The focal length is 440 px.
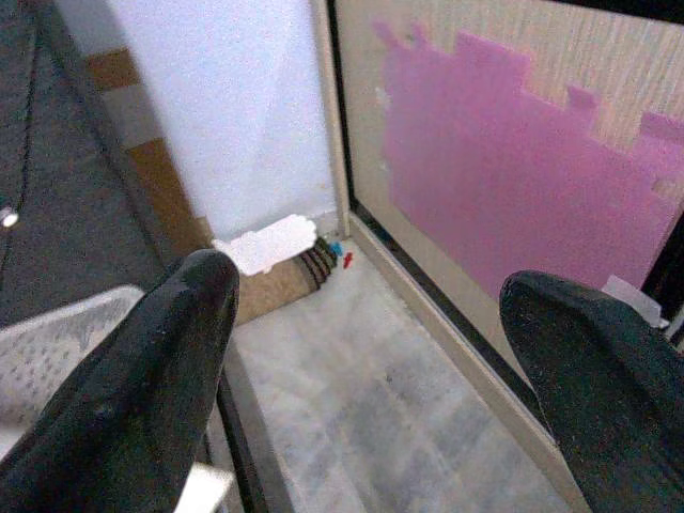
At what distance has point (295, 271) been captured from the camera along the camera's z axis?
3.599ft

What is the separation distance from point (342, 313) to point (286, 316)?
14.1 cm

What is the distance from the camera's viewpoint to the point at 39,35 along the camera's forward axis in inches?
18.69

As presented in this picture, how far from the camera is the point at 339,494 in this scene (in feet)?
2.575

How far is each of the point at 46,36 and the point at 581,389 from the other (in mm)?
611

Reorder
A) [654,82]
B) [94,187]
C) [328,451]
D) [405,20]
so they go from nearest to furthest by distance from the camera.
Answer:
[654,82], [94,187], [405,20], [328,451]

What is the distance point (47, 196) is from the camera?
56.9 cm

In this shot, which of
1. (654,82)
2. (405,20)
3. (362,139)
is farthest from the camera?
(362,139)

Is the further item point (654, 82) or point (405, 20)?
point (405, 20)

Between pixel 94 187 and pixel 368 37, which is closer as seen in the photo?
pixel 94 187

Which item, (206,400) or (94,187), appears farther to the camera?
(94,187)

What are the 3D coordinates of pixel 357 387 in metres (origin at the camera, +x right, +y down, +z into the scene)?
(0.026, 0.281, 0.936)

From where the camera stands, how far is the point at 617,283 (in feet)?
1.679

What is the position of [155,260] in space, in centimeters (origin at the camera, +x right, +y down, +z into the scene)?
(-30.1, 0.6, 69.1)

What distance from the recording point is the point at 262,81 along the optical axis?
3.198ft

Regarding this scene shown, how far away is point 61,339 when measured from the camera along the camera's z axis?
1.955 feet

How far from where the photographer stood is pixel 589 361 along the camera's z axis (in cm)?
7.1

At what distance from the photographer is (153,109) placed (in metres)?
0.909

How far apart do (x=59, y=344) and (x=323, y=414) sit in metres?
0.505

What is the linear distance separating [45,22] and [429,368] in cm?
85.9

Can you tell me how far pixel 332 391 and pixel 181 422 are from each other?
2.957 ft

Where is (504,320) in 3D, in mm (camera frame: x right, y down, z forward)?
(37, 15, 101)

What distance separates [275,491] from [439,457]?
1.017 ft
